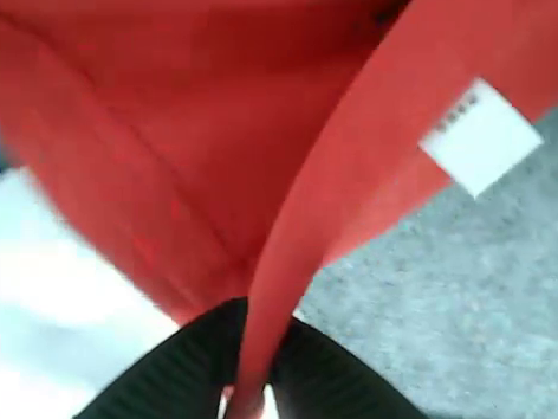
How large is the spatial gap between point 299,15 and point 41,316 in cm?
9.8

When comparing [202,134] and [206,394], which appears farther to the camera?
[202,134]

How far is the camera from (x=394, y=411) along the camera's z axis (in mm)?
91

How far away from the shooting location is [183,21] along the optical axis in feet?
0.416

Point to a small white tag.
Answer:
[479,136]

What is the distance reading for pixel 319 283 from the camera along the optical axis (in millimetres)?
166

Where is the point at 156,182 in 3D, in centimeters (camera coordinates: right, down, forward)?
(-3.1, -0.7, 13.5)

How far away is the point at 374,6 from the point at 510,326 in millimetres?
116

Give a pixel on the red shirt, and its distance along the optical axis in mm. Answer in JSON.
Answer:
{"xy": [202, 113], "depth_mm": 133}

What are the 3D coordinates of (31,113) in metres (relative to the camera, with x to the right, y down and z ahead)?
(-0.057, -0.022, 0.125)

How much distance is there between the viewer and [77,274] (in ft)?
0.445

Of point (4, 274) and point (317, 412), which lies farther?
point (4, 274)

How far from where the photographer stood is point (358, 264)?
165 millimetres

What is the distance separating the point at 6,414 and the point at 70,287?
3.5 centimetres

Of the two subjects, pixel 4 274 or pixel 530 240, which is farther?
pixel 530 240

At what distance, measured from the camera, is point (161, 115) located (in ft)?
0.435

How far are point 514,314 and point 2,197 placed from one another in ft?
0.521

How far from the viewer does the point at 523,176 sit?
0.161 metres

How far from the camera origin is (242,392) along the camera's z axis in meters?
0.122
